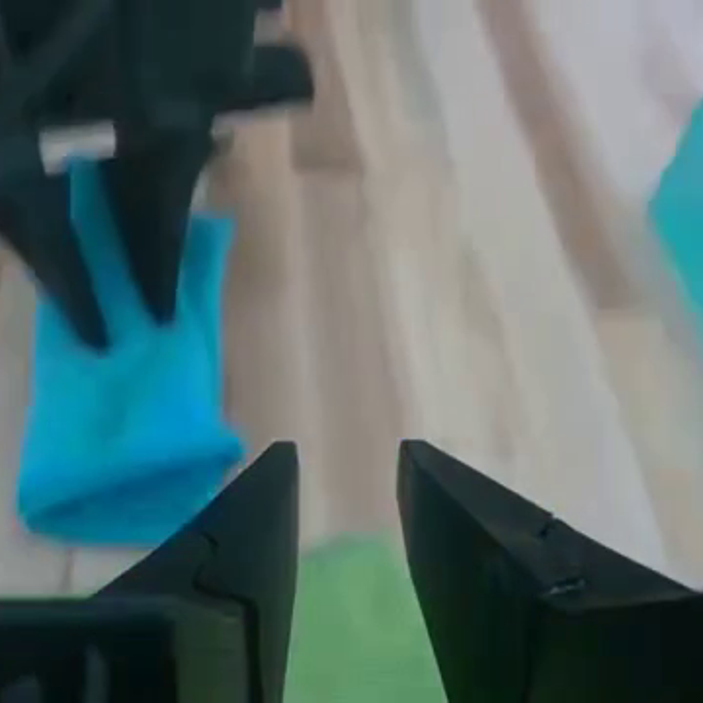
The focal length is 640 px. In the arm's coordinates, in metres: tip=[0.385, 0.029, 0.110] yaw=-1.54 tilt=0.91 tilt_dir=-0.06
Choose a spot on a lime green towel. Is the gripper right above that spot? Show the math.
Lime green towel: pixel (360, 651)
Spot straight below the gripper: (277, 596)
Error right in the picture ≈ 0.026 m
Error up in the picture ≈ -0.017 m
Picture right, in the arm's axes = (cos(yaw), sin(yaw)) = (cos(-1.54), sin(-1.54)) = (0.031, -1.000)
Picture up, in the arm's axes = (-sin(yaw), cos(yaw)) = (1.000, 0.031)
Move = error right × picture right + error up × picture up = 0.026 × (0.031, -1.000) + (-0.017) × (1.000, 0.031) = (-0.016, -0.027) m
Target = tip + move = (0.385, 0.029) + (-0.016, -0.027) = (0.369, 0.002) m
Distance to move = √((-0.016)² + (-0.027)²) = 0.031 m
Lined up (within 0.02 m)? 0.031 ≥ 0.02, so no
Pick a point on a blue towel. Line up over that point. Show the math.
Blue towel: pixel (131, 455)
Spot straight below the gripper: (277, 596)
Error right in the picture ≈ -0.053 m
Error up in the picture ≈ 0.042 m
Picture right, in the arm's axes = (cos(yaw), sin(yaw)) = (cos(-1.54), sin(-1.54)) = (0.031, -1.000)
Picture up, in the arm's axes = (-sin(yaw), cos(yaw)) = (1.000, 0.031)
Move = error right × picture right + error up × picture up = -0.053 × (0.031, -1.000) + 0.042 × (1.000, 0.031) = (0.040, 0.054) m
Target = tip + move = (0.385, 0.029) + (0.040, 0.054) = (0.425, 0.083) m
Distance to move = √(0.040² + 0.054²) = 0.067 m
Already lined up (within 0.02 m)? 0.067 ≥ 0.02, so no
